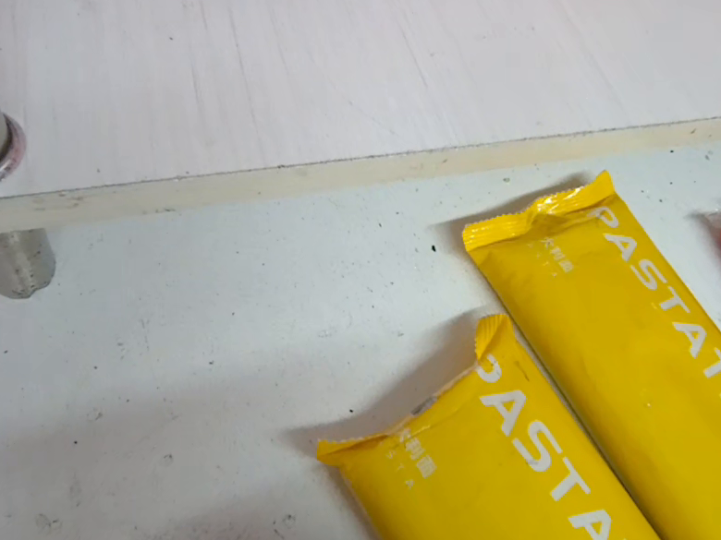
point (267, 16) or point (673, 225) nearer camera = point (267, 16)
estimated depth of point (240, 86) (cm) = 21.9
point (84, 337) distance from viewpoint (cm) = 23.4
